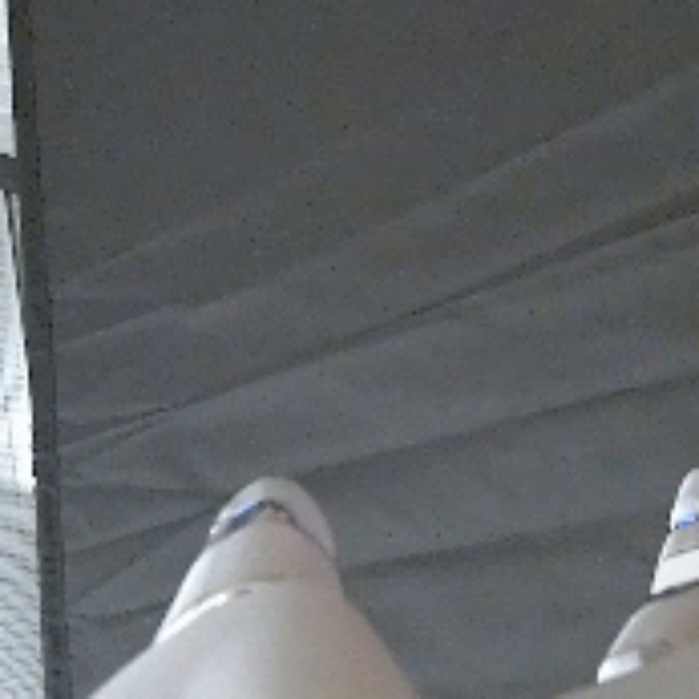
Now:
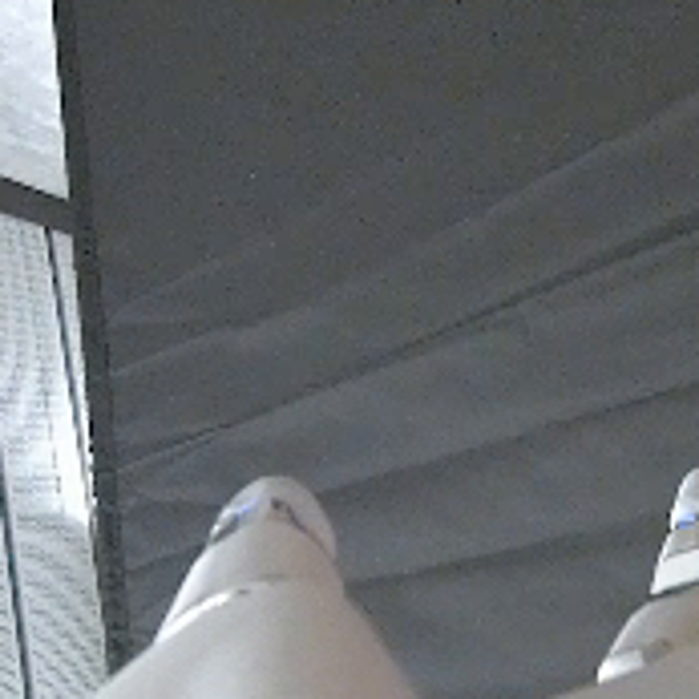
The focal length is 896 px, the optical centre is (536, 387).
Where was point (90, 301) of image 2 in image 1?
[35, 272]
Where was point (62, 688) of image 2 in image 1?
[17, 669]
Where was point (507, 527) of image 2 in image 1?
[457, 524]
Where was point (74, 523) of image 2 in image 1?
[23, 500]
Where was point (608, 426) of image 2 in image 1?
[564, 424]
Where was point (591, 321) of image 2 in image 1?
[550, 315]
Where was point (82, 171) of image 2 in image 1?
[30, 136]
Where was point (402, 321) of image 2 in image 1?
[356, 307]
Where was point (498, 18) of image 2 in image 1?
out of view
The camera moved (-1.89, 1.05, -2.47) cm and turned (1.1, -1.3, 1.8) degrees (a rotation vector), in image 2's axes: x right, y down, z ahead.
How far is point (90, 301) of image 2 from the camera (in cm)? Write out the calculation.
Same point in image 1: (35, 272)
Lens distortion: small, but non-square pixels can throw off triangulation
Estimated depth ≈ 94.4 cm
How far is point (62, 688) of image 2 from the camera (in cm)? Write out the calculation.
Same point in image 1: (17, 669)
Lens distortion: small, but non-square pixels can throw off triangulation
Estimated depth ≈ 159.8 cm
